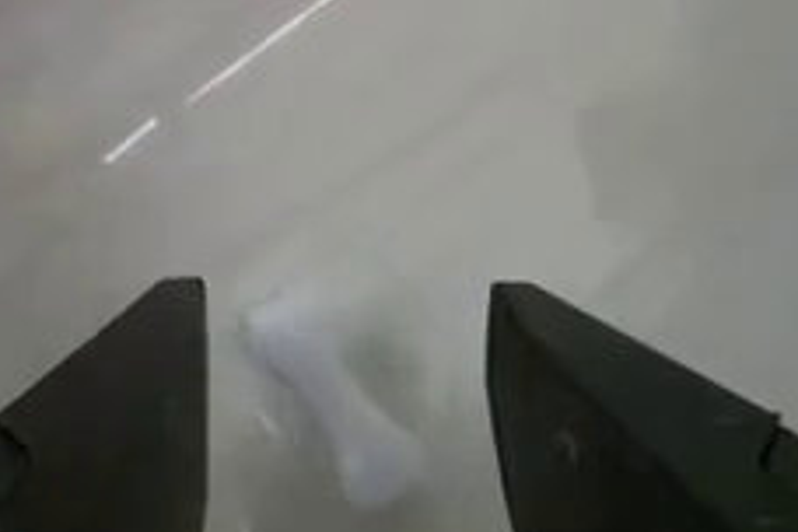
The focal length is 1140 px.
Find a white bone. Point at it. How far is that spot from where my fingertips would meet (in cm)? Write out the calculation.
Where the fingertips would meet: at (353, 331), depth ≈ 11.0 cm
White bone: at (288, 337), depth ≈ 12.6 cm
Forward = object depth − fingertip depth = 12.6 − 11.0 = 1.6 cm
Right of the fingertips ≈ -0.6 cm
Down from the fingertips ≈ 0.4 cm
Distance = √(forward² + right² + down²) = √(1.6² + (-0.6)² + 0.4²) = 1.8 cm
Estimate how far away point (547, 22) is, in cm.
14.1
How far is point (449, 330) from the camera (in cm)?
12.9
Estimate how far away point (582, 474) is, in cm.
8.3
